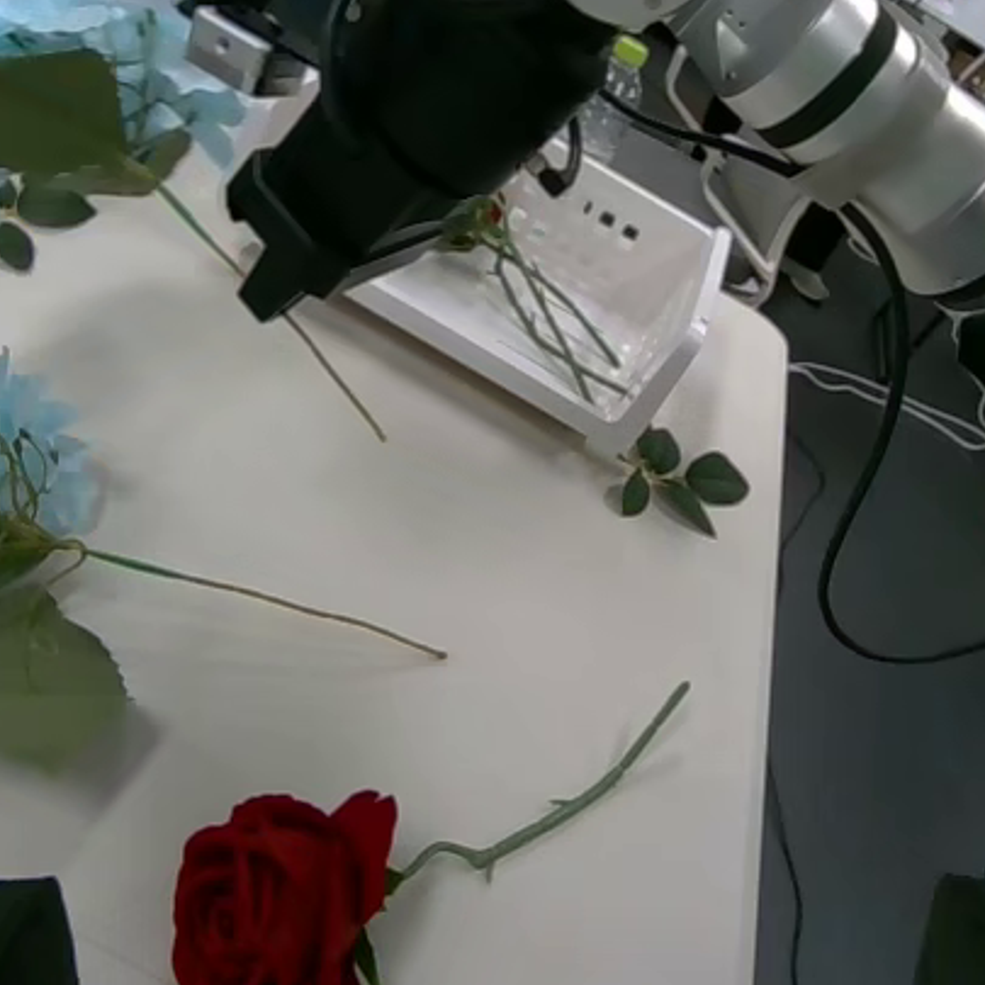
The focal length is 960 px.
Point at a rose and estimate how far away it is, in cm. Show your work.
Position in the image: (283, 918)
Edges: (173, 912), (370, 920)
Apparent size = √((370 − 173)² + (920 − 912)²) = 197 px
True size ≈ 7.3 cm
Distance = focal length × true size ÷ apparent size = 960 × 7.3 ÷ 197 = 35.6 cm
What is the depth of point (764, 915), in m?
1.470
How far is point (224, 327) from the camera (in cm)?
65.8
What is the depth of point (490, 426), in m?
0.705
